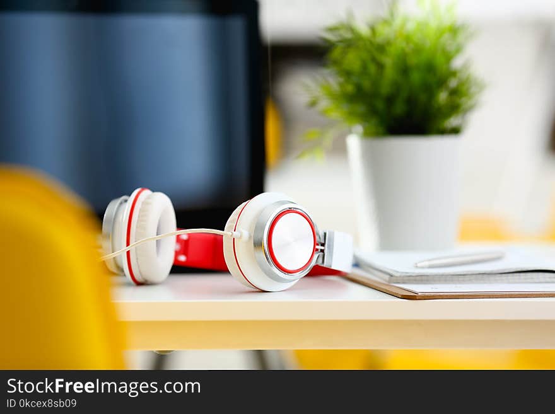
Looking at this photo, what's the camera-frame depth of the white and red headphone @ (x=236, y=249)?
Somewhere near 70.4 centimeters.
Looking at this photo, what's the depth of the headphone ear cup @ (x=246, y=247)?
Somewhere near 70.2 centimeters.
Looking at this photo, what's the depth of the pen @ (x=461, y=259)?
Somewhere near 78.4 centimeters.
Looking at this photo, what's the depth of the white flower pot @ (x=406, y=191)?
Somewhere near 94.1 centimeters.
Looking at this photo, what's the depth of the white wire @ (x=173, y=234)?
Somewhere near 70.6 centimeters.
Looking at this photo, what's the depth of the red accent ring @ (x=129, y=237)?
Somewhere near 75.0 centimeters.
